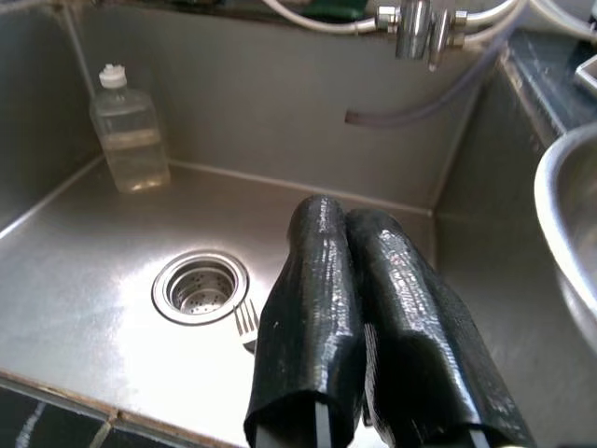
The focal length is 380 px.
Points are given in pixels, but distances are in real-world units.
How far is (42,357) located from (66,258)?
4.97 inches

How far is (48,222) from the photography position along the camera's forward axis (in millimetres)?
481

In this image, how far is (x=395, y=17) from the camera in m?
0.281

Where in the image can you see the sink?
(83, 308)

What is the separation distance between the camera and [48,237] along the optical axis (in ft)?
1.520

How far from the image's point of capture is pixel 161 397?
1.095 ft

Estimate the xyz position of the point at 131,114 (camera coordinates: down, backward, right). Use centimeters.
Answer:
(-13.1, -47.0, -21.0)

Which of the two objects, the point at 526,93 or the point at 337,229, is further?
the point at 526,93

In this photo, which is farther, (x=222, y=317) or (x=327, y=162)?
(x=327, y=162)

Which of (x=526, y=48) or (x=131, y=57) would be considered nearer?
(x=526, y=48)

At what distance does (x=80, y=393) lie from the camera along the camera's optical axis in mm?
331

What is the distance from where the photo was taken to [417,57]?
0.949 ft

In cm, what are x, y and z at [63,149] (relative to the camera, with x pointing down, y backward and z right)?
(-9.5, -51.1, -32.0)

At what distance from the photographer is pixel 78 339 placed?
0.371 metres

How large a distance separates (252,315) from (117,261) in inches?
7.07

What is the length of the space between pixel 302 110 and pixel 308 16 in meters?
0.106

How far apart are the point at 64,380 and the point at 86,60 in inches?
15.91

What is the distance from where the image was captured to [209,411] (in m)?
0.327
